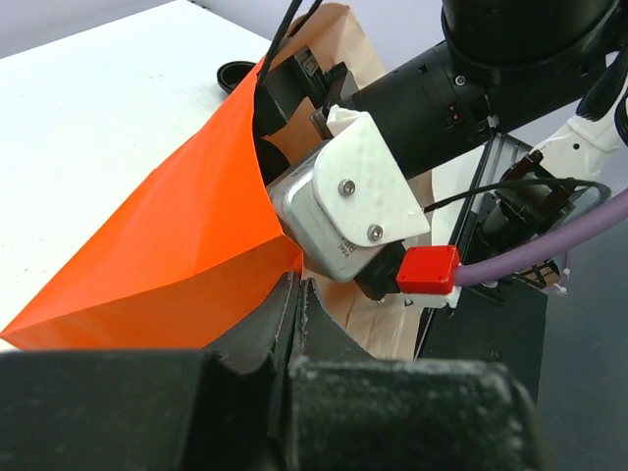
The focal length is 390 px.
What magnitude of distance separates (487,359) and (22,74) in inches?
28.92

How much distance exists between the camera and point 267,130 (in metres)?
0.18

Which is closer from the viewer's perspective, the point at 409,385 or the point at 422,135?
the point at 409,385

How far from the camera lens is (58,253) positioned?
1.301ft

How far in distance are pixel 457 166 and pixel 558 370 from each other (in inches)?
13.75

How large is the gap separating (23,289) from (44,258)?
3.8 centimetres

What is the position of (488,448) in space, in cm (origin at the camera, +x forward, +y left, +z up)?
(2.9, -1.3, -1.6)

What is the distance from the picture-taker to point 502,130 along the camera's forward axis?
188 millimetres

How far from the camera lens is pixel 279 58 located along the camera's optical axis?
196 mm

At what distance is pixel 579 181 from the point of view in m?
0.40

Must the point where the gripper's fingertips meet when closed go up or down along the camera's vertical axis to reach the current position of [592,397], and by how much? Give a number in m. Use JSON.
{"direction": "down", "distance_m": 0.164}

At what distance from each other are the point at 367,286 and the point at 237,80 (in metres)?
0.57

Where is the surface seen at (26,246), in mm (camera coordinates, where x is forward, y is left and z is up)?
(393, 294, -7)

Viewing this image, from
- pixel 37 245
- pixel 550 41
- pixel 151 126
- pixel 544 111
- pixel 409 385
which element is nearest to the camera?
pixel 409 385

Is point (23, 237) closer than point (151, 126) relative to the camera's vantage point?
Yes

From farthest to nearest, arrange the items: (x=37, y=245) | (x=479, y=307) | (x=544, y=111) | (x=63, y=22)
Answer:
1. (x=63, y=22)
2. (x=479, y=307)
3. (x=37, y=245)
4. (x=544, y=111)

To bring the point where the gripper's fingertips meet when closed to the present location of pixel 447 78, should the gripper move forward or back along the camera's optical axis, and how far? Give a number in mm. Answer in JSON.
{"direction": "forward", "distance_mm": 29}

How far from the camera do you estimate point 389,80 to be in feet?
0.64

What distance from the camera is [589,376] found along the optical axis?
455 millimetres

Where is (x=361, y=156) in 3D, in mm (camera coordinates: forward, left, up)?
(129, -17, 28)

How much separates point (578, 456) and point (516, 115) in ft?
1.29

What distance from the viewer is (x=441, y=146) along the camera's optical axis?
0.19 meters

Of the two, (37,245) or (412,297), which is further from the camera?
(37,245)

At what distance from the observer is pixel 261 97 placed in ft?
0.56

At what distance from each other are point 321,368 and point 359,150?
0.10m

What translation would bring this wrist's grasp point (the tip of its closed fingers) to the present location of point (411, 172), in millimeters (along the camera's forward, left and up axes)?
(53, -57, 53)

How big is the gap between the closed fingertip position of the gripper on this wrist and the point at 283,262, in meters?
0.01
